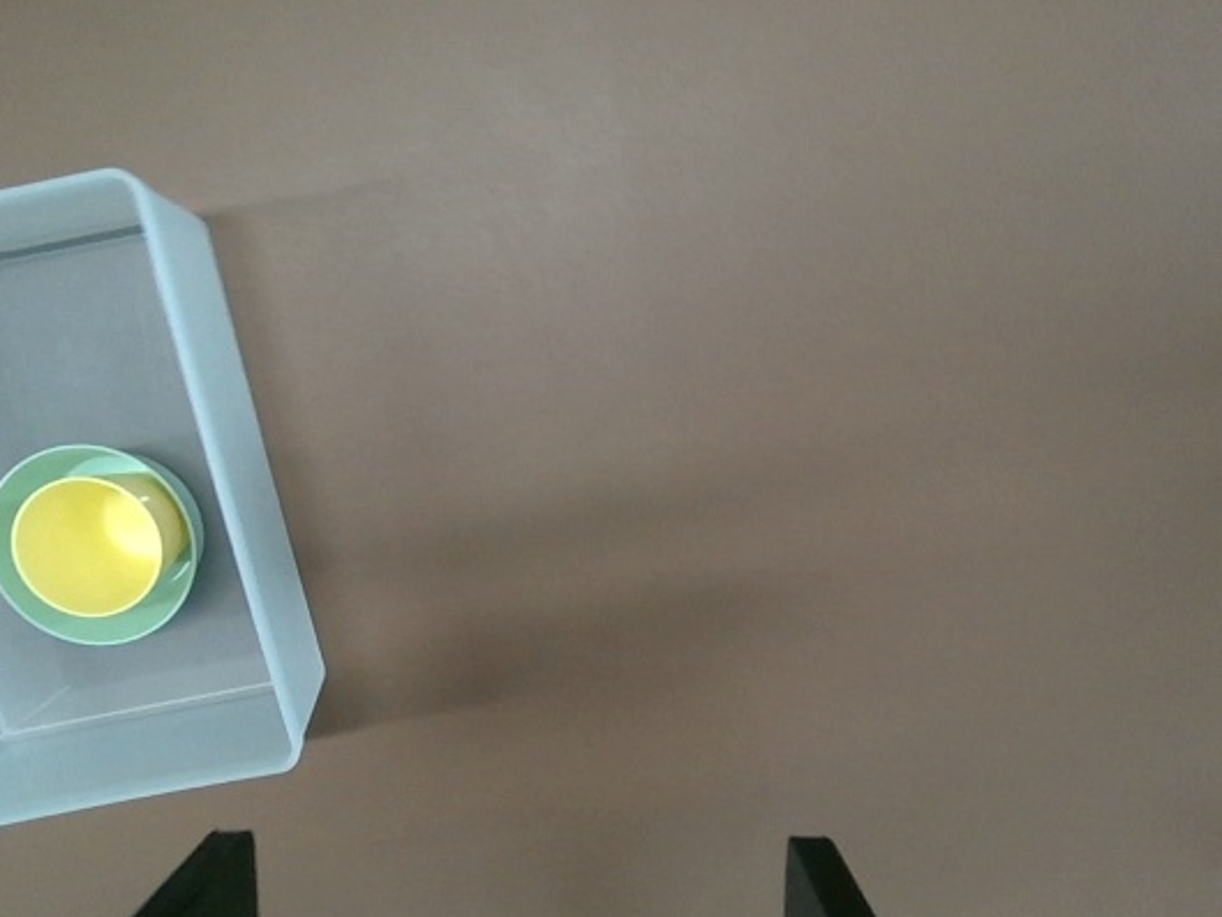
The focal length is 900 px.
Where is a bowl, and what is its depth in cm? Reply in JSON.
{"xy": [1, 555], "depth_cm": 51.4}
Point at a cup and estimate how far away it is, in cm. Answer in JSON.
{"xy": [86, 546], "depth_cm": 49.9}
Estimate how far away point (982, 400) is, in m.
0.566
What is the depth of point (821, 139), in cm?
52.8
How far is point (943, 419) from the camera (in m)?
0.568
